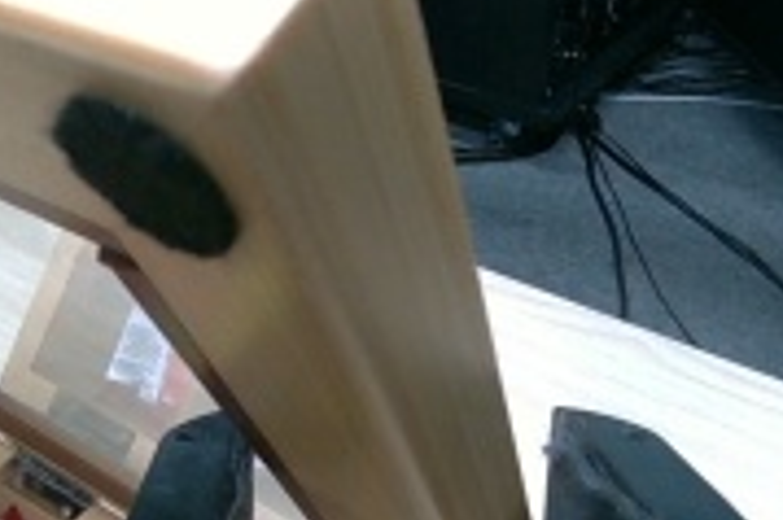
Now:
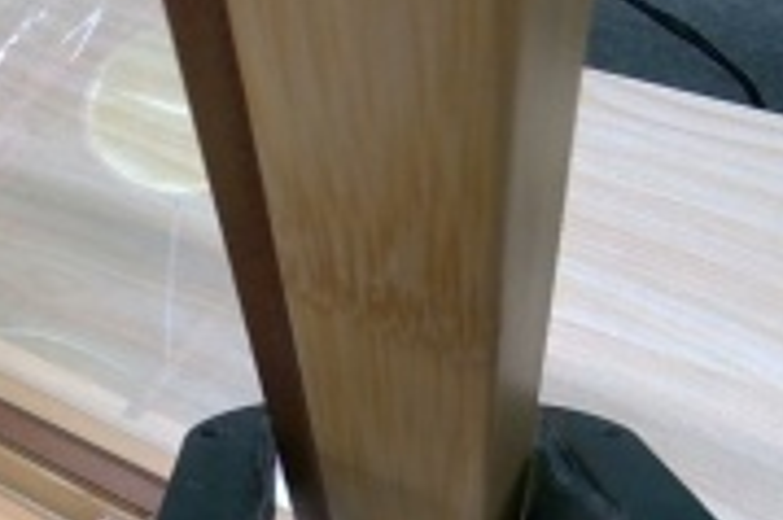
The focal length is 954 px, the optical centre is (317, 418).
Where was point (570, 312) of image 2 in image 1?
out of view
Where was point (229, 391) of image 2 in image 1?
out of view
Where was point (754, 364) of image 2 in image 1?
out of view
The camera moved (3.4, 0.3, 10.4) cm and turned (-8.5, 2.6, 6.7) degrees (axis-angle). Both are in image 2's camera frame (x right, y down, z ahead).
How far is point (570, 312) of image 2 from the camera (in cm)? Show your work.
Match in image 1: out of view, so can't triangulate
Depth by eye ≈ 28.2 cm
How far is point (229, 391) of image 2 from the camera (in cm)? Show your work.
Match in image 1: out of view, so can't triangulate
Depth by eye ≈ 27.7 cm
